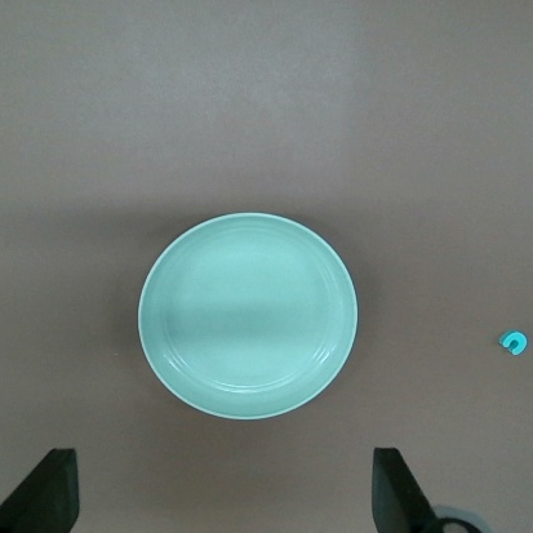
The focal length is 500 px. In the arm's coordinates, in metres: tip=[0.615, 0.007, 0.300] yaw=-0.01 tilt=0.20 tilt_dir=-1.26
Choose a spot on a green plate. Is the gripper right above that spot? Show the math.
Green plate: at (249, 303)
Spot straight below the gripper: (223, 246)
Offset right in the image ≈ 0.023 m
Offset up in the image ≈ -0.057 m
Image right, in the arm's axes = (cos(yaw), sin(yaw)) = (cos(-0.01), sin(-0.01)) = (1.000, -0.010)
Image up, in the arm's axes = (-sin(yaw), cos(yaw)) = (0.010, 1.000)
Move = offset right · image right + offset up · image up = 0.023 · (1.000, -0.010) + (-0.057) · (0.010, 1.000) = (0.022, -0.057) m
Target = tip + move = (0.615, 0.007) + (0.022, -0.057) = (0.637, -0.050) m
Length of the move = √(0.022² + (-0.057)²) = 0.061 m
Lined up (within 0.02 m)? 0.061 ≥ 0.02, so no
